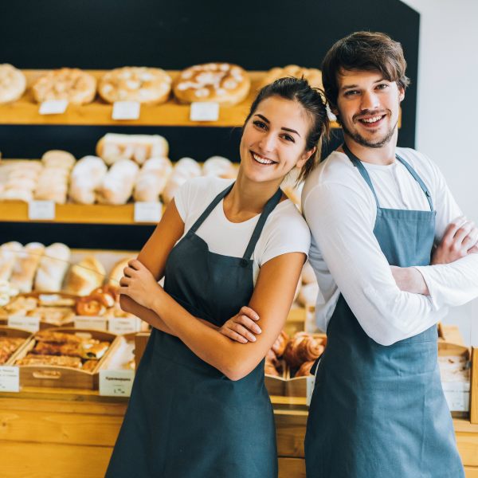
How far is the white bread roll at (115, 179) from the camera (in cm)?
280.5
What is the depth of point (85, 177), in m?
2.834
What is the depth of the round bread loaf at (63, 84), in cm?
291.2
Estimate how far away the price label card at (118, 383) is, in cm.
188.3
